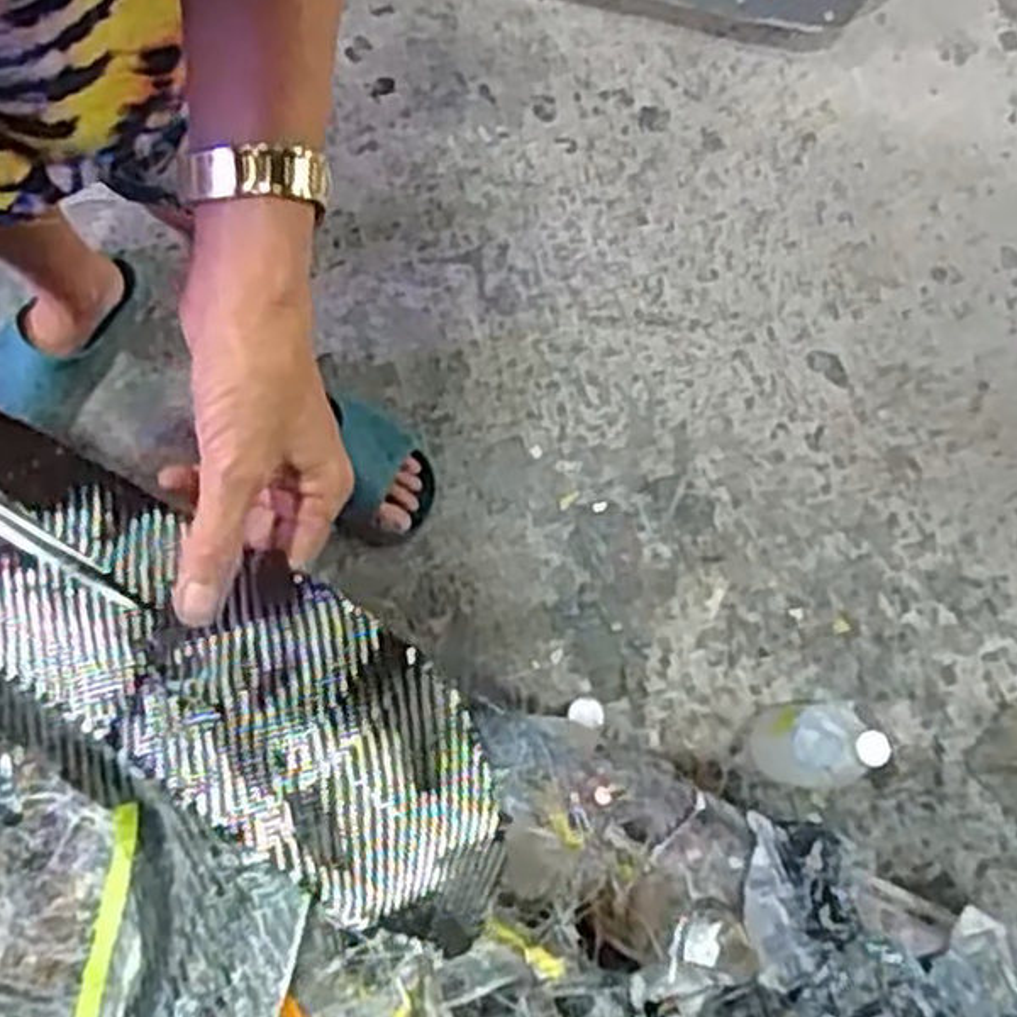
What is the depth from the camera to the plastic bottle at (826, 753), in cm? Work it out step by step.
Edges: (743, 746), (893, 746)
Physical size parallel to the image plane ≈ 14.9 cm
Size in pixels = 893 - 743 = 150 px
Focal length ≈ 1200 px
Depth = focal length * physical size / size in pixels = 1200 * 14.9 / 150 = 119.2 cm
